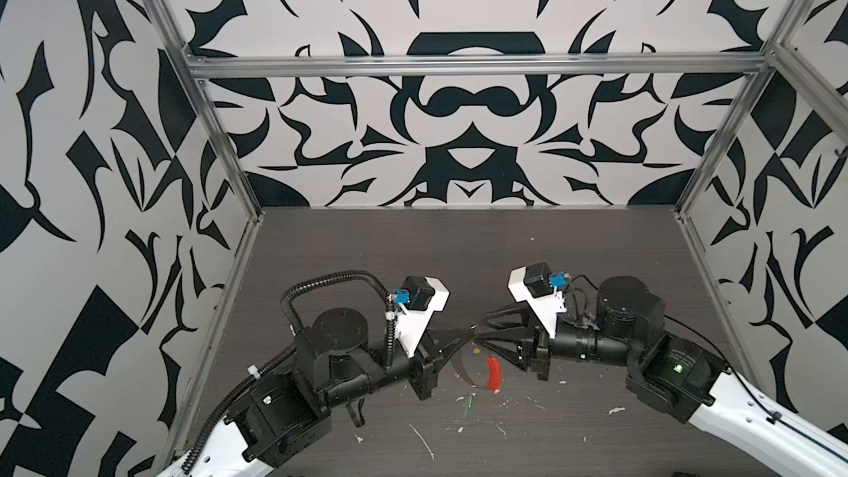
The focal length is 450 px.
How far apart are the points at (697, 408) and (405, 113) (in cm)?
84.5
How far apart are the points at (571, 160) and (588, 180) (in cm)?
8.6
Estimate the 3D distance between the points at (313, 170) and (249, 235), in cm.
26.4
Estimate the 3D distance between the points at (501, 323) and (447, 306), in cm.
13.0
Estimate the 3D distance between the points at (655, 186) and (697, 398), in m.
0.883
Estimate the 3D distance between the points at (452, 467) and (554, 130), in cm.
78.3
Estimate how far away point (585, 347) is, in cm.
55.4
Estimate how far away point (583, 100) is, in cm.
104.1
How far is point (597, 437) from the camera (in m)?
0.856
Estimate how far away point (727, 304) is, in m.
1.097
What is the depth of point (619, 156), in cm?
116.9
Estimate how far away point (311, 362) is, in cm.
43.7
